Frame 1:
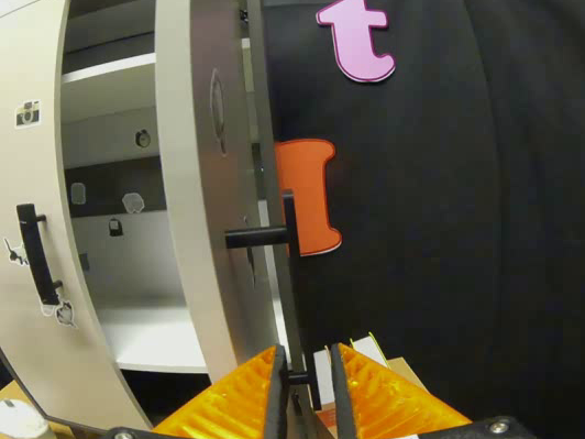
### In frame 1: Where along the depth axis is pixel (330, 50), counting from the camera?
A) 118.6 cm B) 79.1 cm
B)

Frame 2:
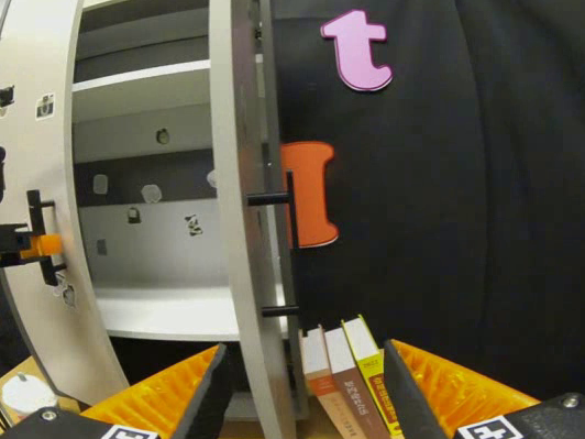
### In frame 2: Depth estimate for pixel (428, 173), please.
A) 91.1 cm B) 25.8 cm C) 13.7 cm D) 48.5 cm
A)

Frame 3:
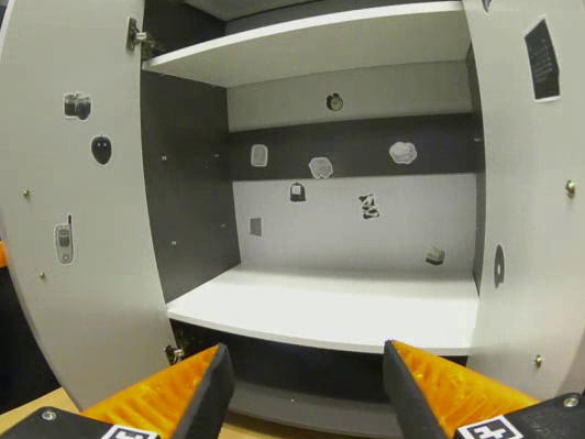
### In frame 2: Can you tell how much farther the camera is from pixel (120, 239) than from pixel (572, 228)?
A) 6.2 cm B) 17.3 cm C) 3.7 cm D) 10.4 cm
B)

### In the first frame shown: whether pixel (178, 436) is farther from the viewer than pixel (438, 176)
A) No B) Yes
A)

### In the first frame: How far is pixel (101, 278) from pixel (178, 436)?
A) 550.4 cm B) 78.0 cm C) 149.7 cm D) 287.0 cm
B)

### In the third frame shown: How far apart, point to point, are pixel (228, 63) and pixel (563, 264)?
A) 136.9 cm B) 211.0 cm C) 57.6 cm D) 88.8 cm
C)

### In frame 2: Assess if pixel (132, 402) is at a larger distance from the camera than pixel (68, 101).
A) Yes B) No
B)

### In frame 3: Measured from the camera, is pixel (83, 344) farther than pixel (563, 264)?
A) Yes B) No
A)

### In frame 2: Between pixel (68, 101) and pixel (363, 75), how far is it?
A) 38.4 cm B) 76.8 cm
B)

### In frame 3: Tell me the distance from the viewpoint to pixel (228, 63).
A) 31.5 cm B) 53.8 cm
B)

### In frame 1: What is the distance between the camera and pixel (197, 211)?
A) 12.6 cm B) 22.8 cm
A)

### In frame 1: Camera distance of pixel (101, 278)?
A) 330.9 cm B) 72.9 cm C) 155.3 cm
B)

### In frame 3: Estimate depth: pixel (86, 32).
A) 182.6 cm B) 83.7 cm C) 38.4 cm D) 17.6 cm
C)

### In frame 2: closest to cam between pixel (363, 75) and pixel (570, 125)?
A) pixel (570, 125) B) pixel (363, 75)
A)

